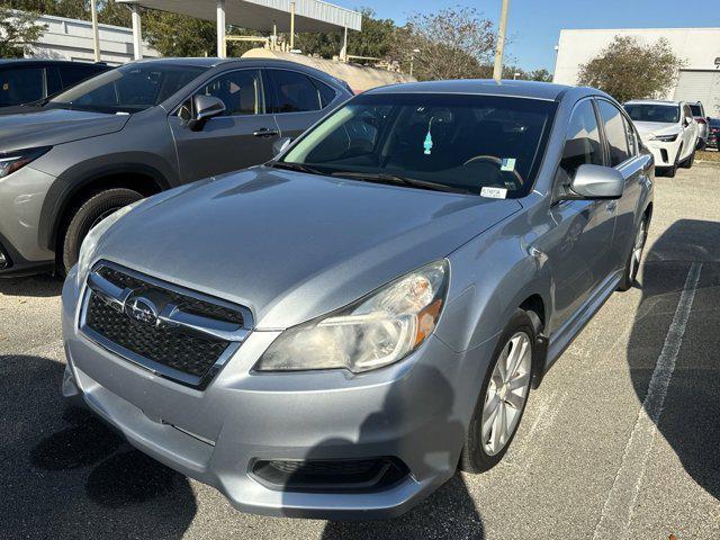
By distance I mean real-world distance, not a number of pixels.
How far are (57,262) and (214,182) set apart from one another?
1827 millimetres

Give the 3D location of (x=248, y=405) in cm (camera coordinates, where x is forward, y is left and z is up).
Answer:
(186, 35, -42)

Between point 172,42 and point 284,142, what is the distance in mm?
36073

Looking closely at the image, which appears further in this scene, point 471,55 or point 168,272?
point 471,55

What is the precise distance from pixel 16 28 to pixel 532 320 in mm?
26301

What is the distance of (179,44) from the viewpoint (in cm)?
3591

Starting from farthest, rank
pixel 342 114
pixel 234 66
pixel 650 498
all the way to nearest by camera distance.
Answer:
pixel 234 66 > pixel 342 114 > pixel 650 498

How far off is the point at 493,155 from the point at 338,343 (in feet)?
5.34

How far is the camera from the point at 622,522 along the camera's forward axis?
2373mm

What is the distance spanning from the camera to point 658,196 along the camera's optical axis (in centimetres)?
1070

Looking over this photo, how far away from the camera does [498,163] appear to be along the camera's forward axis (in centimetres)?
304

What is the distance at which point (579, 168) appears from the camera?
117 inches

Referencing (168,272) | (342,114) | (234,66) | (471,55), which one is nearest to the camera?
(168,272)

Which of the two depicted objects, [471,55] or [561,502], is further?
[471,55]

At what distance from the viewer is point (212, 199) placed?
2822mm

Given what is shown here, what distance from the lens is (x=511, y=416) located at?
8.84ft

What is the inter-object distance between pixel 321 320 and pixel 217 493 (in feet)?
3.34

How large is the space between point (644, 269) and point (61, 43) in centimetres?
3152

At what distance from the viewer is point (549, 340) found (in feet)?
9.74

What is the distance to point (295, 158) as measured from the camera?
3.60m

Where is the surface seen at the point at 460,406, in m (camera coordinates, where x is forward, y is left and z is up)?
(2.08, -0.35, -0.48)

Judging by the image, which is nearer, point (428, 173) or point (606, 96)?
point (428, 173)

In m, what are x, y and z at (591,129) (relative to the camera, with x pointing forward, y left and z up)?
(3.65, -1.42, 0.86)
